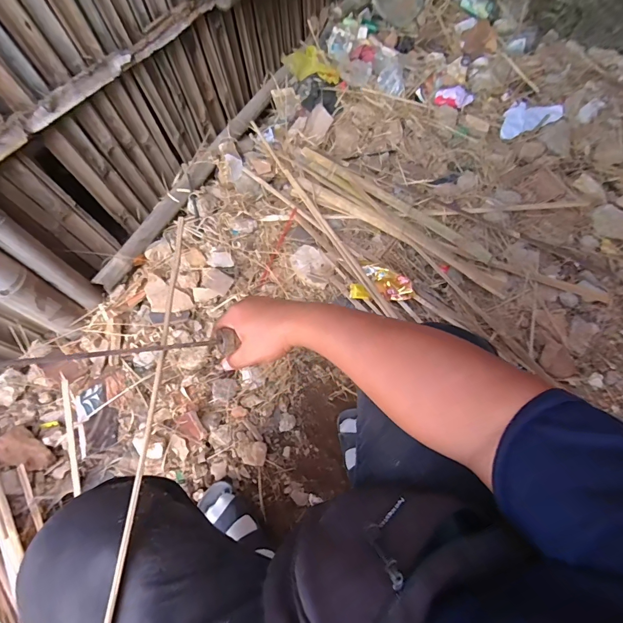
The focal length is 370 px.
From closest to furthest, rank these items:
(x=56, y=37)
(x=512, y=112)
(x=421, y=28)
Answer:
(x=56, y=37) < (x=512, y=112) < (x=421, y=28)

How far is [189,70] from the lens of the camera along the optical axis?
2.848 ft

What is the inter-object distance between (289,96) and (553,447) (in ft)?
3.766

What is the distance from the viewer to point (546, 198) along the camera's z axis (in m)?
0.933

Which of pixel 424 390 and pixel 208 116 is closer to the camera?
pixel 424 390

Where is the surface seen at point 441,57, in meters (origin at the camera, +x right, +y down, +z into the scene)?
(0.399, -0.778, 1.145)

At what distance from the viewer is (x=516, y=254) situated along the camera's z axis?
34.41 inches

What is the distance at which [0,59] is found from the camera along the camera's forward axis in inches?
22.23

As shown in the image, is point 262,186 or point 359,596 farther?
point 262,186

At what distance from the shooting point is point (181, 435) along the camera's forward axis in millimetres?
760

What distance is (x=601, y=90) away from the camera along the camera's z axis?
3.560 feet

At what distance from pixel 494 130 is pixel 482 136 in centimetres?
5.9

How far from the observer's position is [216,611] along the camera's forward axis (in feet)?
1.191

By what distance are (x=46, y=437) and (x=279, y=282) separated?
0.568m

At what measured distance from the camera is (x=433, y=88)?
3.738 feet

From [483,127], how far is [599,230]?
40.7 centimetres

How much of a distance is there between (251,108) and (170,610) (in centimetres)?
113.6

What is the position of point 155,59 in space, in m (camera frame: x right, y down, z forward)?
(-0.325, -0.525, 0.778)

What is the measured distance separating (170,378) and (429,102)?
103.1cm

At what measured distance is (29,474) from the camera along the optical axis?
706 mm

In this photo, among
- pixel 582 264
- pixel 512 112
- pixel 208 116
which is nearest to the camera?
pixel 582 264

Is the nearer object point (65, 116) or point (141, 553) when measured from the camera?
point (141, 553)

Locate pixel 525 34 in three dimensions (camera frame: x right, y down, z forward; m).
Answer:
(0.659, -0.853, 1.151)
